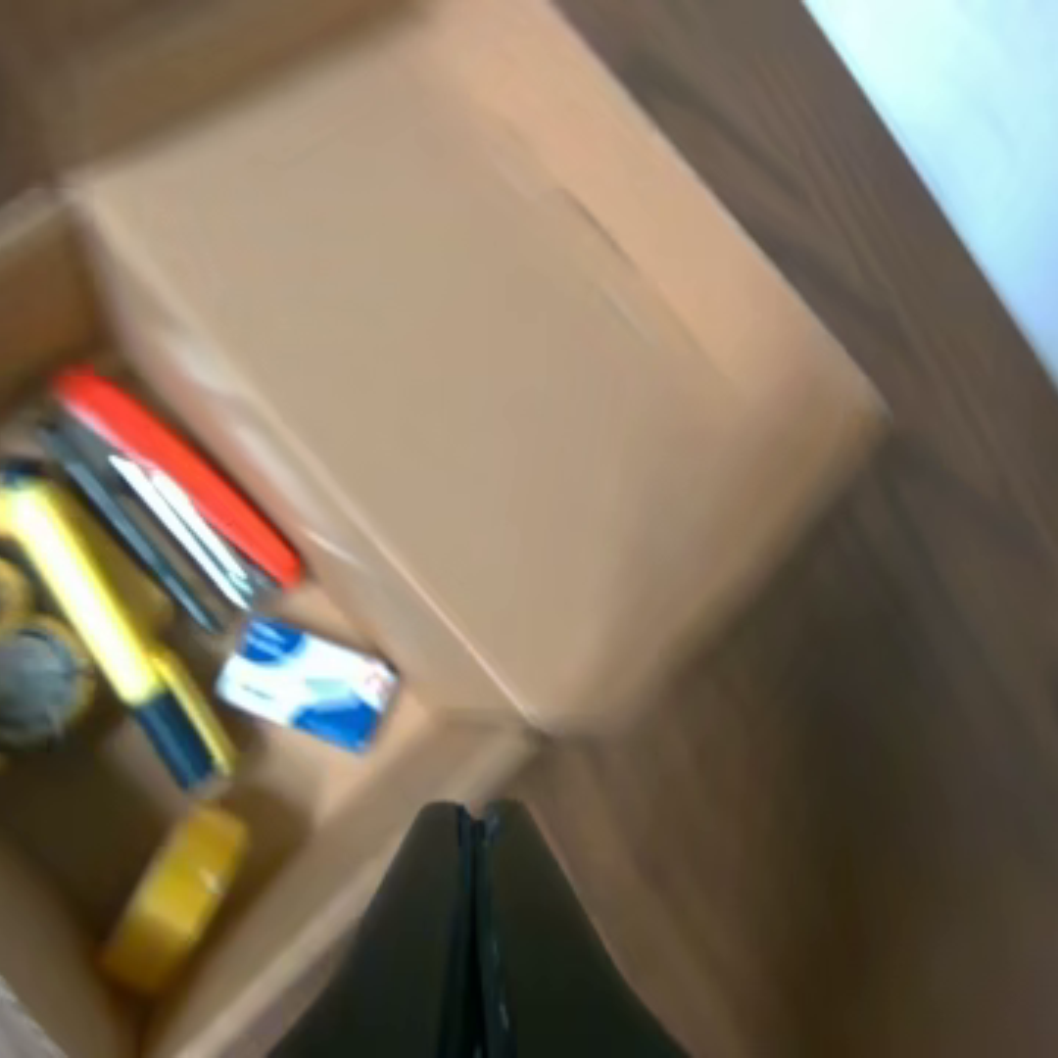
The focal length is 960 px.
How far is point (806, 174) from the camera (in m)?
0.436
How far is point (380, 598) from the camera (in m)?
0.290
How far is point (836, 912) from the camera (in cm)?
37.5
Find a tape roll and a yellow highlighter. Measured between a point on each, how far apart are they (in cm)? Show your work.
Tape roll: pixel (192, 868), depth ≈ 27.2 cm
Yellow highlighter: pixel (154, 686), depth ≈ 29.5 cm
Offset across the image ≈ 5.2 cm
Depth offset = 29.5 − 27.2 = 2.3 cm
Total distance = √(offset across the image² + depth offset²) = √(5.2² + 2.3²) = 5.7 cm
